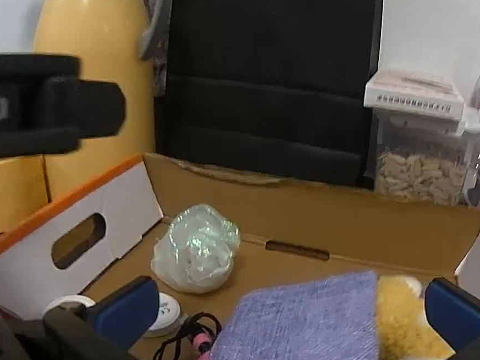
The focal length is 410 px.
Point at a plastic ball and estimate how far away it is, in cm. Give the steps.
Position in the image: (197, 249)
Opposite edges: (173, 289), (222, 216)
Apparent size = √((222 - 173)² + (289 - 216)²) = 88 px
Real size ≈ 6.6 cm
Distance from the camera = focal length · real size / apparent size = 410 · 6.6 / 88 = 30.8 cm
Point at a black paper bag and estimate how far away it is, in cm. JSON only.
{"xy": [276, 46], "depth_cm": 44.6}
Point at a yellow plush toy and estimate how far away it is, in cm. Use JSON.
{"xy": [406, 329], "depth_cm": 21.3}
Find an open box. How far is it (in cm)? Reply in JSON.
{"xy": [100, 222], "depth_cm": 32.1}
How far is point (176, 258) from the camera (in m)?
0.276
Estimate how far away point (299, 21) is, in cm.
42.7
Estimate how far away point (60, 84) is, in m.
0.085
